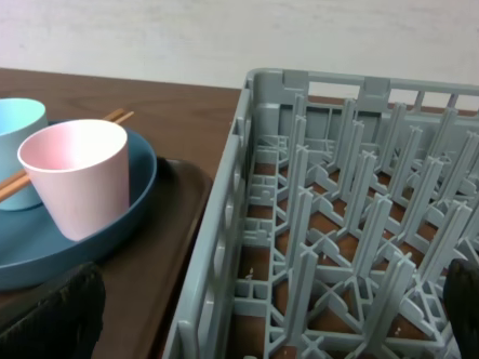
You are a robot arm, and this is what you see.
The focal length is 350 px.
Which lies at a smaller distance from the gripper's fingertips, the dark-blue plate located at column 8, row 251 or the light-blue cup located at column 3, row 120? dark-blue plate
Of the two objects the pale-pink cup located at column 72, row 155 and the brown tray located at column 145, row 266, which is at the smaller distance from the gripper's fingertips? brown tray
